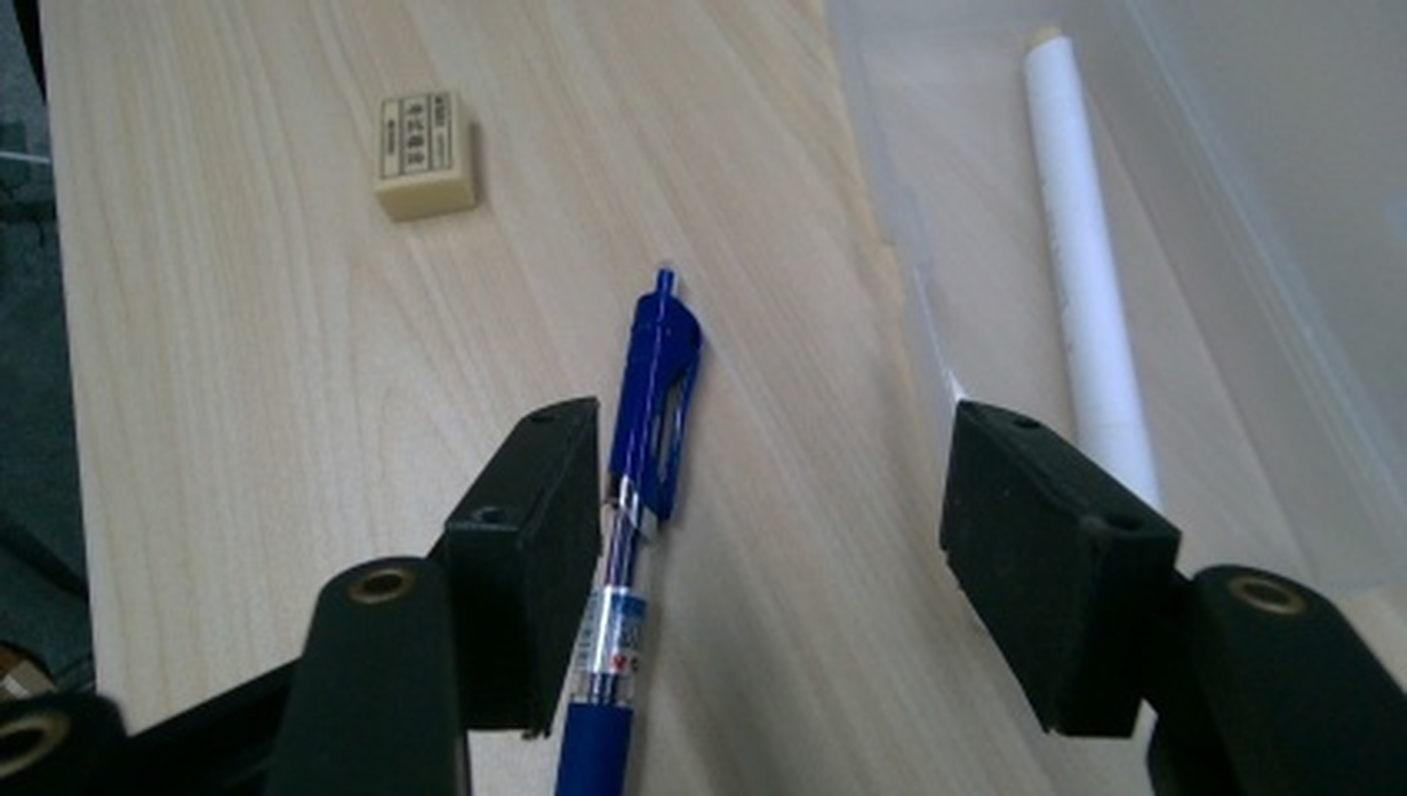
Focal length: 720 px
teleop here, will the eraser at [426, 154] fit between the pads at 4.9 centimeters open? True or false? true
